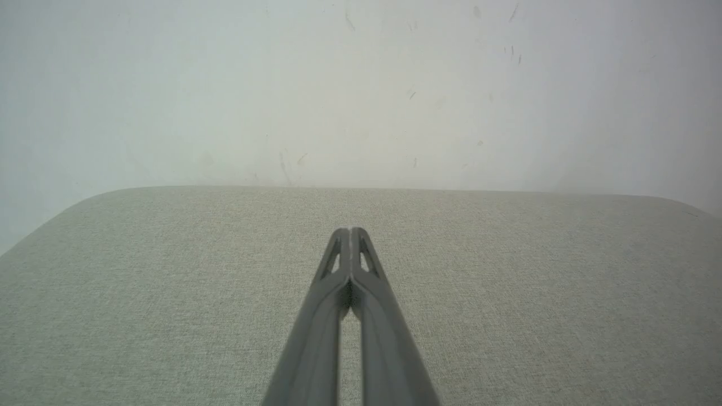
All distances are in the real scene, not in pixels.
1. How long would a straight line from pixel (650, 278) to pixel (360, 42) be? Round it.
About 50 cm.
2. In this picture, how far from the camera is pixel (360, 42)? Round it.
About 46 cm.
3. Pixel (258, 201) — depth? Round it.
About 39 cm.
